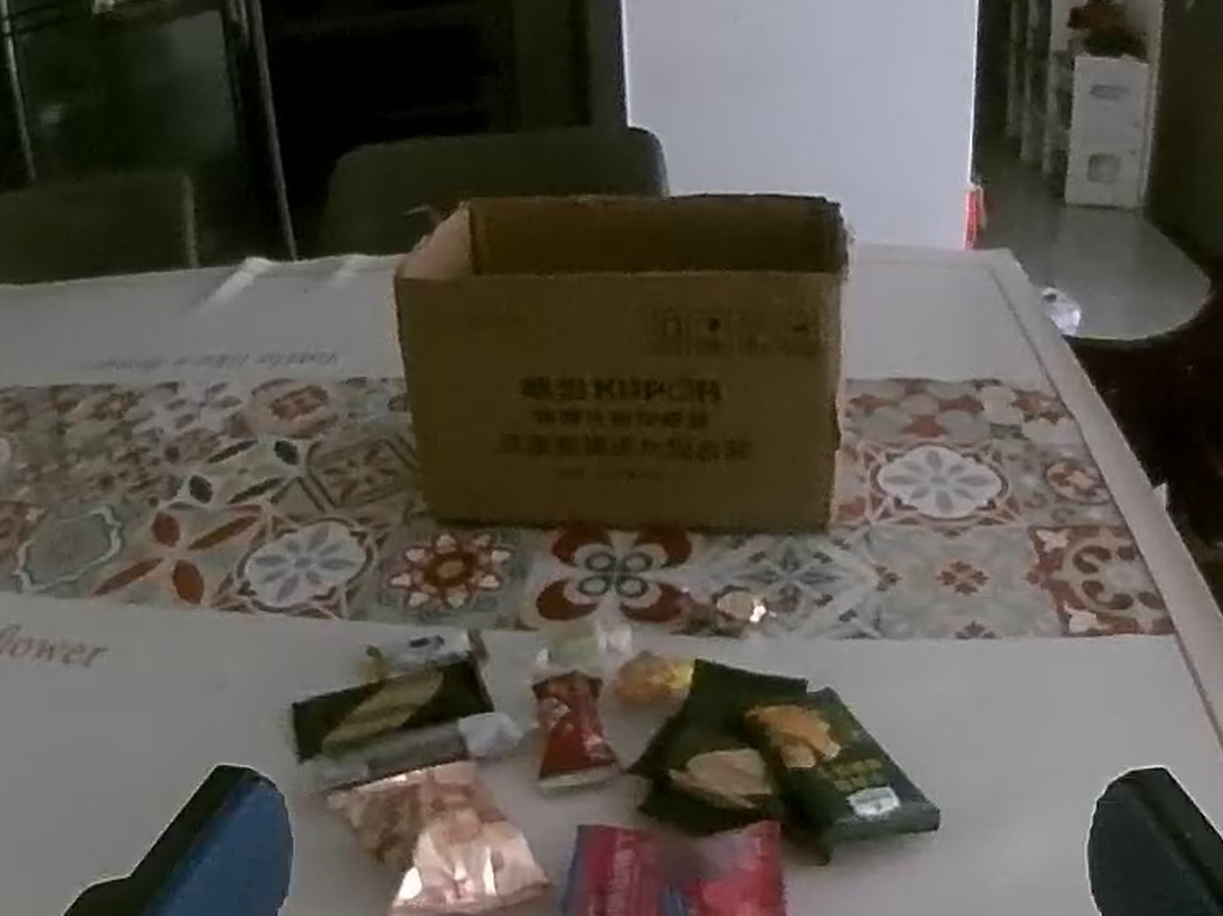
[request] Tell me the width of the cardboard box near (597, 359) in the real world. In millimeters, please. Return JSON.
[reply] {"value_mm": 224}
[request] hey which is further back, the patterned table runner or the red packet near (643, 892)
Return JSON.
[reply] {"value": "patterned table runner"}
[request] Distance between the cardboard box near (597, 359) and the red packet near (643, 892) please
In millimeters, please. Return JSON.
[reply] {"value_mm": 267}
